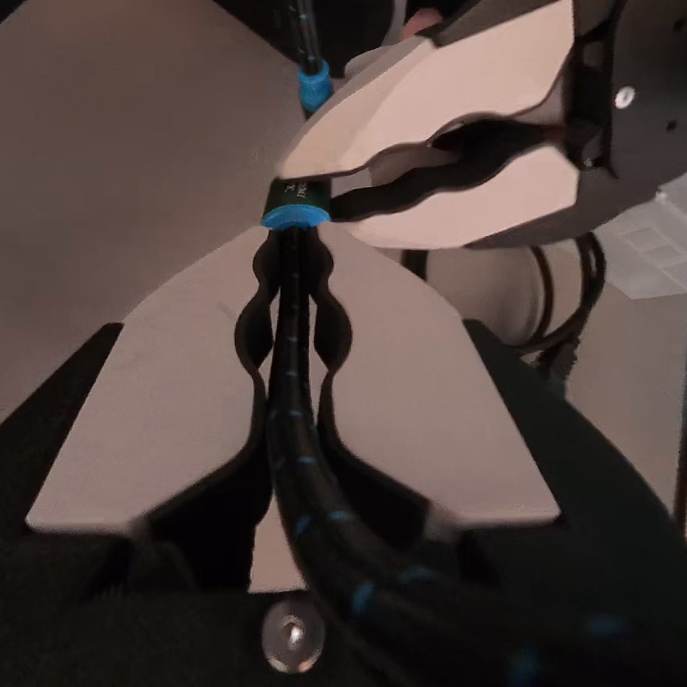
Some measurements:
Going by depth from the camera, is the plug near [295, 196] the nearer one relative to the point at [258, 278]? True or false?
False
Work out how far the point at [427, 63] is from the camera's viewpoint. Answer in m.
About 0.136 meters
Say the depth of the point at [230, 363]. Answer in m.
About 0.087 meters
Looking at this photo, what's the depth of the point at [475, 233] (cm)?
About 17.5 centimeters
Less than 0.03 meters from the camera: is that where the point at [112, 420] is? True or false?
False
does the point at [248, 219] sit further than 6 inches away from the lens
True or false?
True
